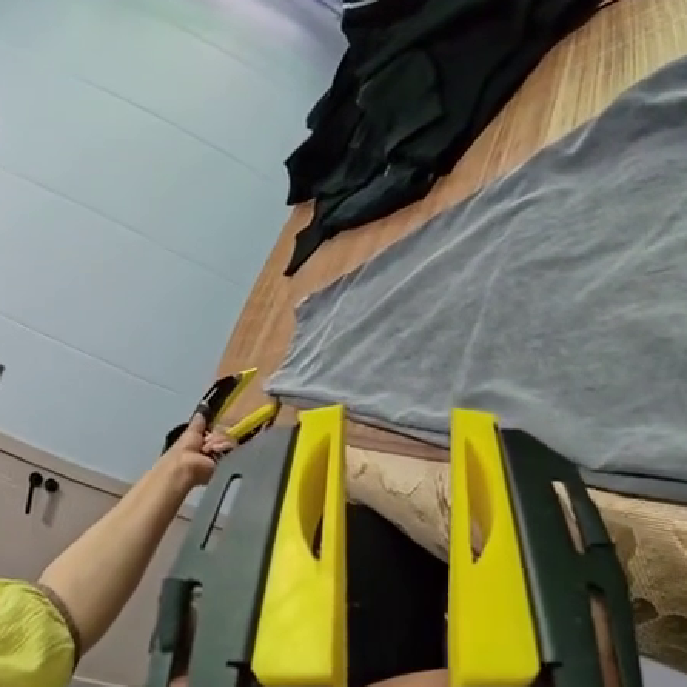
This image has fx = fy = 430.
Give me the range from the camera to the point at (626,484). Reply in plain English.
The point at (626,484) appears at a camera distance of 17 centimeters.

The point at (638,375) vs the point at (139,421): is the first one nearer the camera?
yep

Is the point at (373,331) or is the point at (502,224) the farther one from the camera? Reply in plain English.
Between the point at (373,331) and the point at (502,224), the greater distance from the camera belongs to the point at (373,331).

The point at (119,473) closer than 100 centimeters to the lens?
nope

